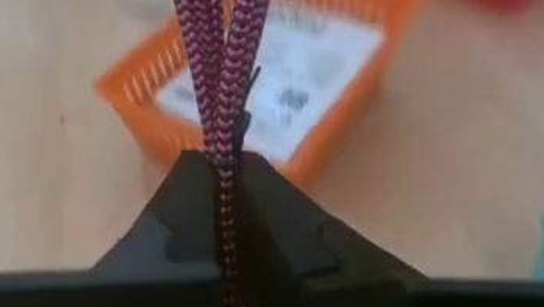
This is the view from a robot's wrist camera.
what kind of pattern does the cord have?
it has a woven zigzag pattern in dark red and a paler pinkish colour.
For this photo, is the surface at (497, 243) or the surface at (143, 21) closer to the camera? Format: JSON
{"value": "surface at (497, 243)"}
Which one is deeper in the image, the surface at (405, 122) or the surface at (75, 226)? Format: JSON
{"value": "surface at (405, 122)"}
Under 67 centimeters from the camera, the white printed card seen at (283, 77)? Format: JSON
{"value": true}
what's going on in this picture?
a dark gripper is holding a patterned cord above a pale surface, with an orange basket holding a white printed sheet blurred behind it.
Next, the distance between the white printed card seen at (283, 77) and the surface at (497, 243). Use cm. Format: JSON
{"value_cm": 12.5}
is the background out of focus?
yes, it's pretty blurry
